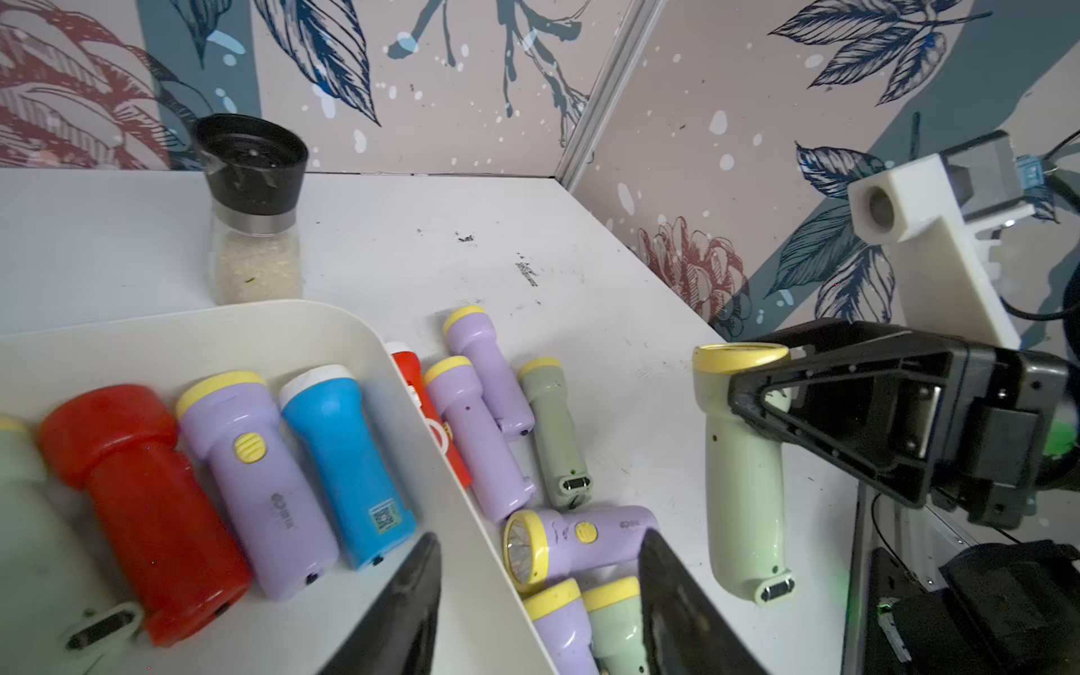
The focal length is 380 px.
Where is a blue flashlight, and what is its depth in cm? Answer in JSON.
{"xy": [320, 397], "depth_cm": 24.1}
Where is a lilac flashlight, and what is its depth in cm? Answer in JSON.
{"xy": [226, 411], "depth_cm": 21.2}
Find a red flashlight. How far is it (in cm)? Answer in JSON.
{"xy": [110, 434], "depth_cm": 18.6}
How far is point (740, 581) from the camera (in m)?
0.186
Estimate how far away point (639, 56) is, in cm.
69.8
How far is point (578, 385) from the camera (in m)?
0.419
